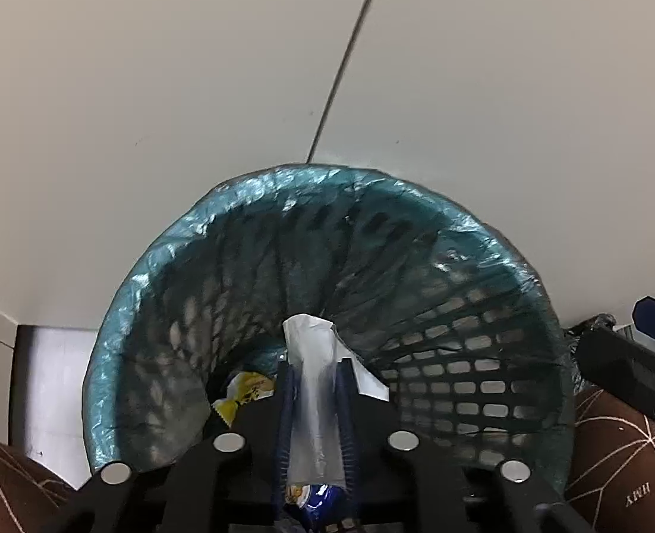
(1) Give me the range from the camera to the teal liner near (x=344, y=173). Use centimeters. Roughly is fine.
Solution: 22
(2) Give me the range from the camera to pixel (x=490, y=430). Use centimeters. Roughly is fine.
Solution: 24
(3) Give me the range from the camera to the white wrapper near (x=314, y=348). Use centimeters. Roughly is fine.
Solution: 13
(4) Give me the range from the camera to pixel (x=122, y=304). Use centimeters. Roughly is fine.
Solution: 15
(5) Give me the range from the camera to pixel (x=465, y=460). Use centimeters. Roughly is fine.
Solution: 24
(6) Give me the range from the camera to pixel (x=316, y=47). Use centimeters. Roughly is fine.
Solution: 14
